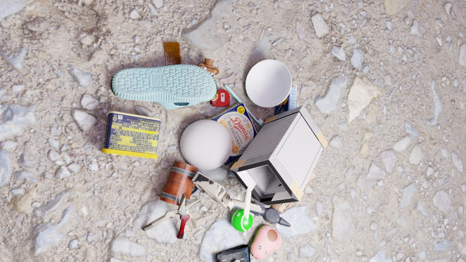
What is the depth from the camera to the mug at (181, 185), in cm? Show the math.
Opposite edges: (189, 164), (173, 204)
Real size across the line of sight ≈ 11.9 cm
Apparent size = √((189 − 173)² + (204 − 164)²) = 43 px
Focal length ≈ 330 px
Depth = focal length × real size / apparent size = 330 × 11.9 / 43 = 91.3 cm
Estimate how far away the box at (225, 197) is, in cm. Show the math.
Opposite edges: (193, 177), (262, 210)
Real size across the line of sight ≈ 20.8 cm
Apparent size = √((262 − 193)² + (210 − 177)²) = 76 px
Depth = focal length × real size / apparent size = 330 × 20.8 / 76 = 90.3 cm
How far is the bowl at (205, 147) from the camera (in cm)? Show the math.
Opposite edges: (179, 145), (232, 145)
Real size across the line of sight ≈ 14.8 cm
Apparent size = 232 − 179 = 53 px
Depth = focal length × real size / apparent size = 330 × 14.8 / 53 = 92.2 cm
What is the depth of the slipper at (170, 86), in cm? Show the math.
Opposite edges: (112, 91), (216, 83)
Real size across the line of sight ≈ 27.8 cm
Apparent size = √((216 − 112)² + (91 − 83)²) = 104 px
Depth = focal length × real size / apparent size = 330 × 27.8 / 104 = 88.2 cm
